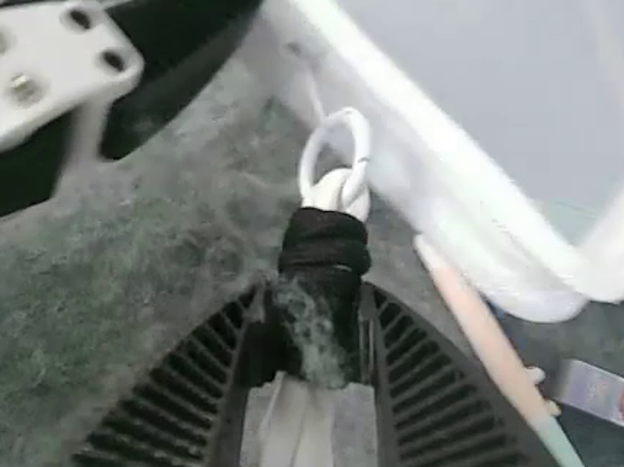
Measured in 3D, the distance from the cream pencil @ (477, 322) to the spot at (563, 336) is 0.034 meters.
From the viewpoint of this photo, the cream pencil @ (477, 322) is 0.243 meters away.
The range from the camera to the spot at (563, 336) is 0.246 meters.
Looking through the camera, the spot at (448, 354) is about 0.109 meters away.
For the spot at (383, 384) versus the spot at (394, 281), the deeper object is the spot at (394, 281).
